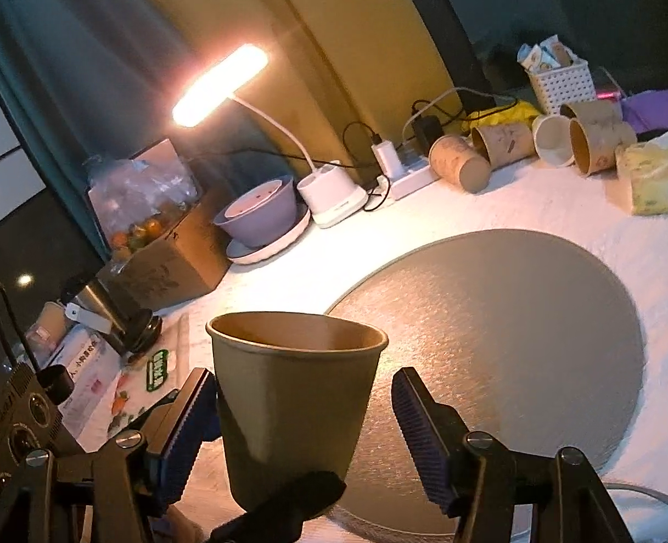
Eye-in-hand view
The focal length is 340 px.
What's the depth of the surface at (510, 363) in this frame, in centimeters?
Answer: 21.3 centimeters.
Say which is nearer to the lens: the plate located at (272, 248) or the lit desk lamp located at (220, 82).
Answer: I'd say the lit desk lamp.
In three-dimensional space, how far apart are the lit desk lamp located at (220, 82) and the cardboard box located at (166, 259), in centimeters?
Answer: Straight line: 30.6 centimeters.
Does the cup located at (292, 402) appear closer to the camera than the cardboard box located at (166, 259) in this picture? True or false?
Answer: true
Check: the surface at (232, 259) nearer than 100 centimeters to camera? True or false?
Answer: true
